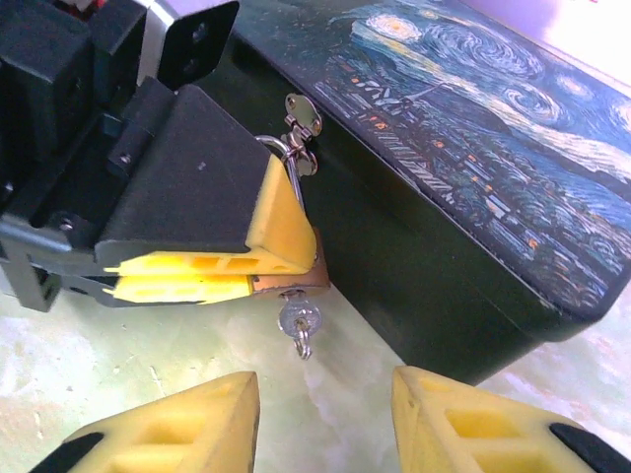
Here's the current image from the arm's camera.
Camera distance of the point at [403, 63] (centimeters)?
19.3cm or so.
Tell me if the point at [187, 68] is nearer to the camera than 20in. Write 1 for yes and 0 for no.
1
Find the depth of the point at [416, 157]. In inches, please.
Approximately 5.7in.
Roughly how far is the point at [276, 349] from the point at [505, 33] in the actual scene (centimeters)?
~23.9cm
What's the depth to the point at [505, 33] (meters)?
I'd say 0.244m.
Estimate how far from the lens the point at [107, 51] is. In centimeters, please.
Maybe 9.8cm.
